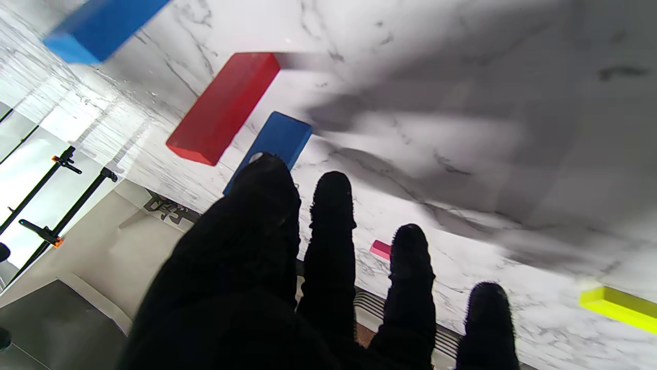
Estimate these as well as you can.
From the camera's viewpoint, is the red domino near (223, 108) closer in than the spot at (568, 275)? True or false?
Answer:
true
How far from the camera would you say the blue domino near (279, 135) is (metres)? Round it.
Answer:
Somewhere near 0.12 metres.
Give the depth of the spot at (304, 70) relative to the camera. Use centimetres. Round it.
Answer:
9 centimetres from the camera.
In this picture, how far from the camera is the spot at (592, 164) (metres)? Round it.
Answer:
It's roughly 0.07 metres from the lens.
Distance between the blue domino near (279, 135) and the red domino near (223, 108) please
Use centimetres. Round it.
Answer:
approx 4 centimetres
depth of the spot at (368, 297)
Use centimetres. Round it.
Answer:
Estimated at 56 centimetres.
